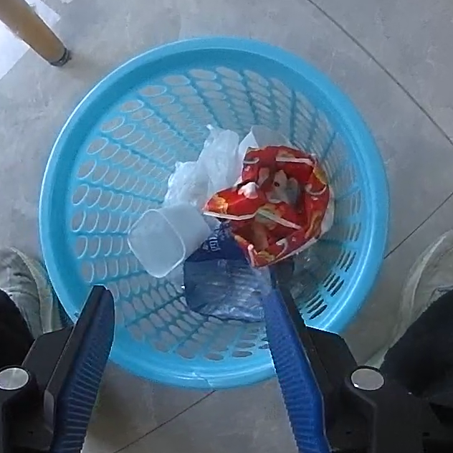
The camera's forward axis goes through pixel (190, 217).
> Relative to the camera, where is the red wrapper? Axes are x right, y down, z forward; units are millimetres.
[73, 13, 368]
